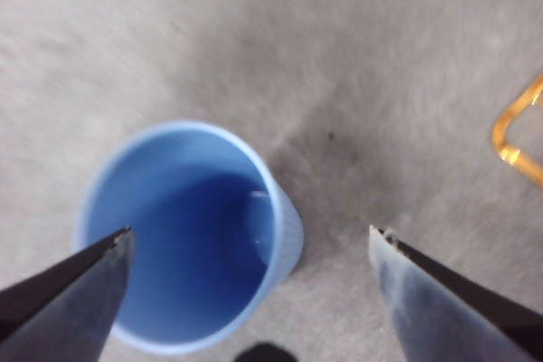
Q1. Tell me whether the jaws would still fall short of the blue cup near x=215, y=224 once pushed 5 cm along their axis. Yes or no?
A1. yes

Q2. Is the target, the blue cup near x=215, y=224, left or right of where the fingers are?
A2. left

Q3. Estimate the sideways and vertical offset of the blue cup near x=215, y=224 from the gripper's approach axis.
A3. 2.7 cm to the left / 5.2 cm down

